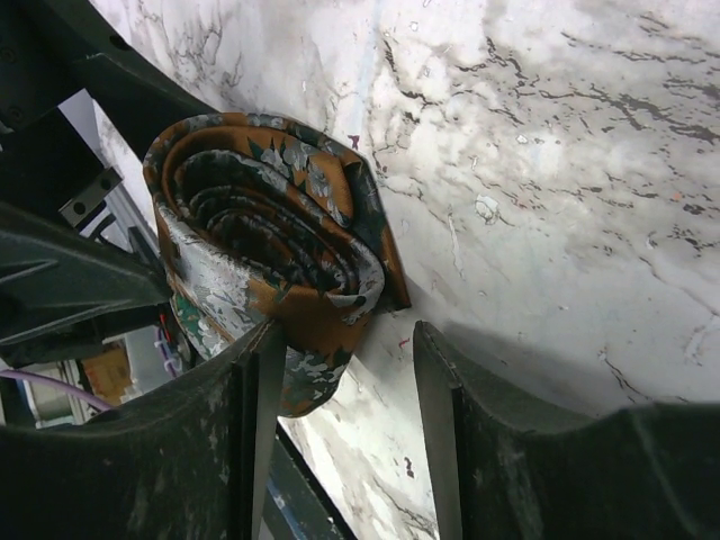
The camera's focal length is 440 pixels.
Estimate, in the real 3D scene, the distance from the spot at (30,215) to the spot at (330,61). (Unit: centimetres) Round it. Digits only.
11
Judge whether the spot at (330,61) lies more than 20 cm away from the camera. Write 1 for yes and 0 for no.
0
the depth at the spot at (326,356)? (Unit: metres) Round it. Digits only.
0.16
